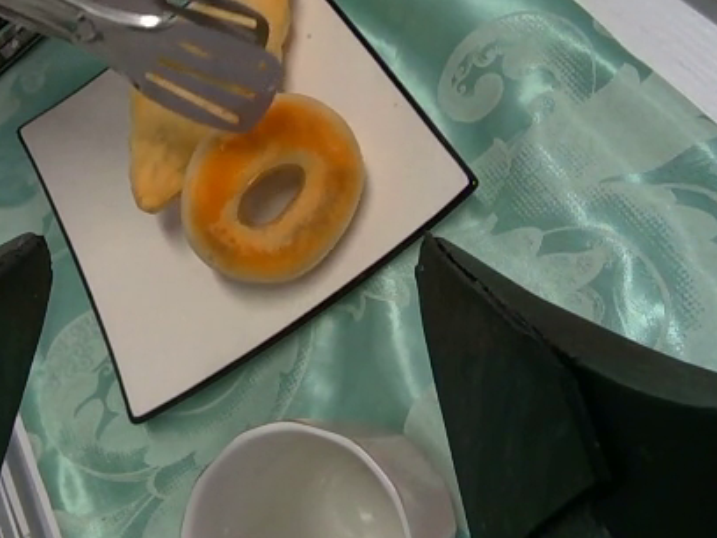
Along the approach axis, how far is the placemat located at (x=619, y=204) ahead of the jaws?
approx. 10.5 centimeters
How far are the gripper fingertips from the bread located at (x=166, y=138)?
approx. 21.8 centimeters
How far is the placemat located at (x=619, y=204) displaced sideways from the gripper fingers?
16.7 centimeters right
